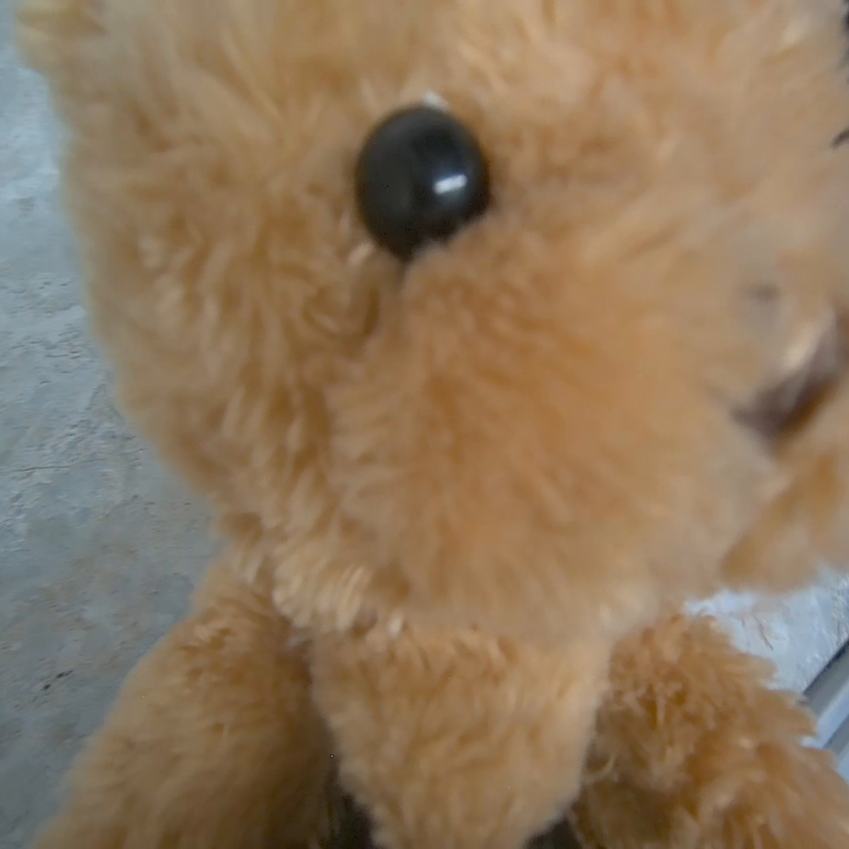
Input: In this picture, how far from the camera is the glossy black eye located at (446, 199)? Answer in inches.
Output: 2.0 inches
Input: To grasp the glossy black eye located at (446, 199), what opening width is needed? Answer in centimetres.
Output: 1.4 centimetres
